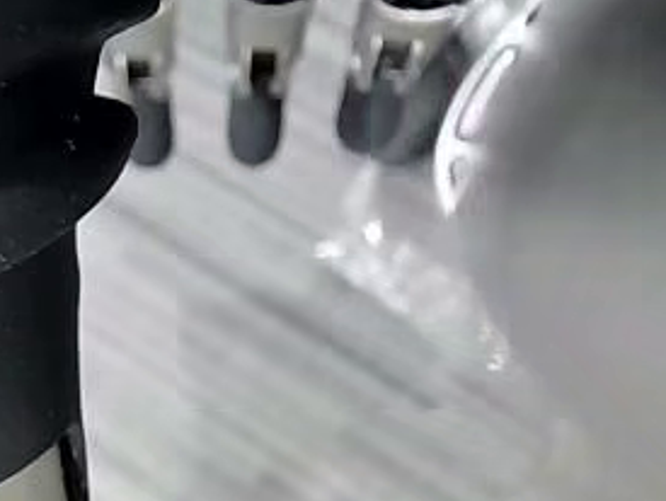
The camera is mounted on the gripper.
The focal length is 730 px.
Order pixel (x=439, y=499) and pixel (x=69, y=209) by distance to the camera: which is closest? pixel (x=69, y=209)
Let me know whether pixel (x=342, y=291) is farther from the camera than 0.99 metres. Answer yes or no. no
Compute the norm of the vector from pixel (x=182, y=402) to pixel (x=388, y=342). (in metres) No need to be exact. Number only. 0.18
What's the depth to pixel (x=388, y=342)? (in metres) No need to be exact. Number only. 0.61
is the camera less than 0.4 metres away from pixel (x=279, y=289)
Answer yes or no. no
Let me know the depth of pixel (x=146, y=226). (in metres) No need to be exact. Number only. 0.60
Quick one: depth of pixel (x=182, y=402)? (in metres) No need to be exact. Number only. 0.62
